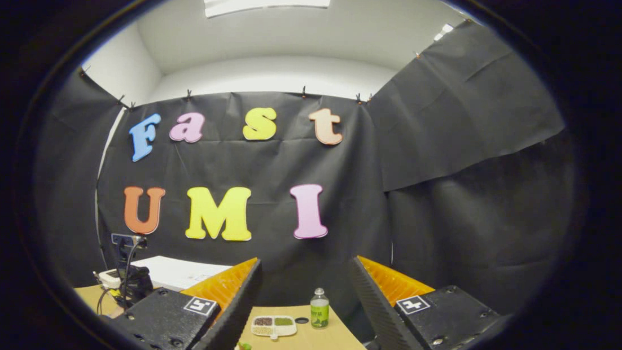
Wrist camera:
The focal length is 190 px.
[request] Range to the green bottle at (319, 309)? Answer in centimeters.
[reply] 43.4 cm from the camera.
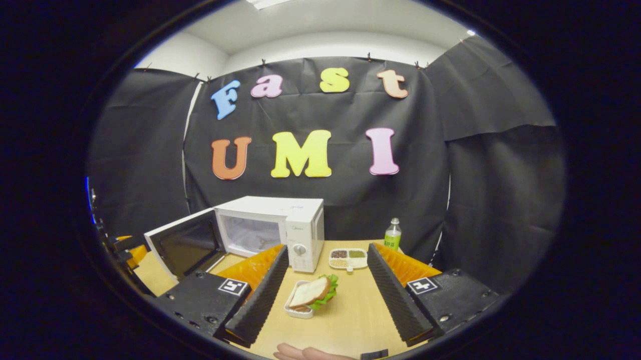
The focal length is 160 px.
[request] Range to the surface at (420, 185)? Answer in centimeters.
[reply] 83.4 cm from the camera.
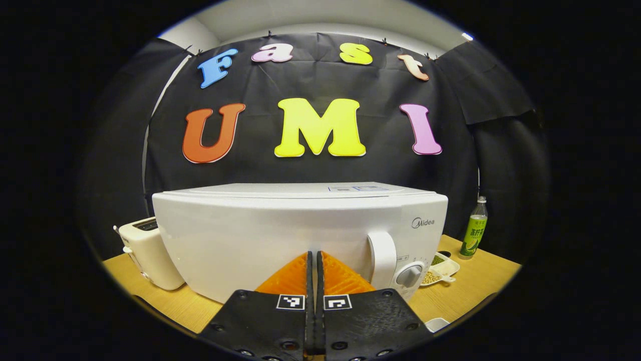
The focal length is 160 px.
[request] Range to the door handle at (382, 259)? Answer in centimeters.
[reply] 12.4 cm from the camera.
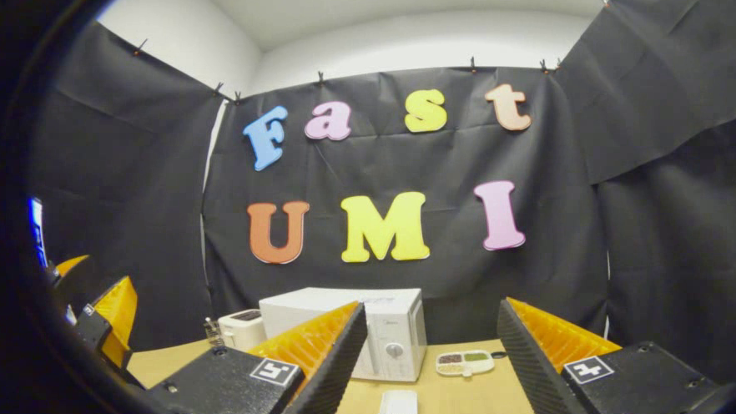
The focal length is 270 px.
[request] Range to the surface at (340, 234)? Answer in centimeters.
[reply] 111.8 cm from the camera.
